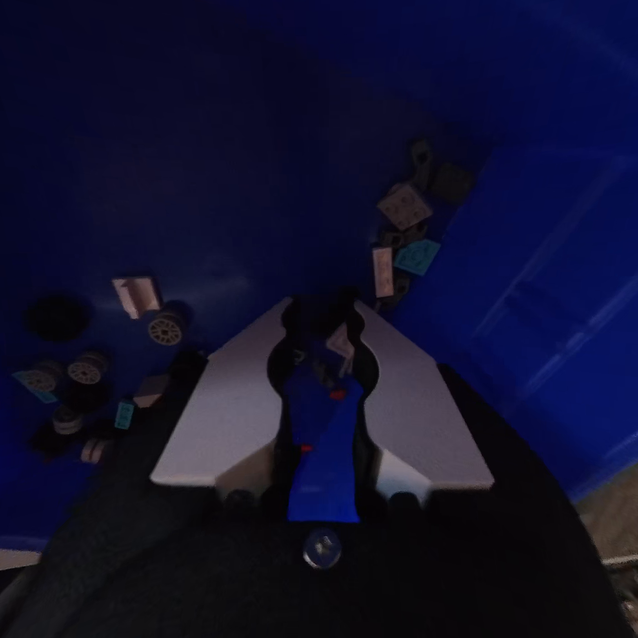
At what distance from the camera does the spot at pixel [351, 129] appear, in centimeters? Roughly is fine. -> ~12 centimeters
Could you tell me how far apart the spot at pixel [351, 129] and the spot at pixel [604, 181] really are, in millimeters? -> ~80 millimeters
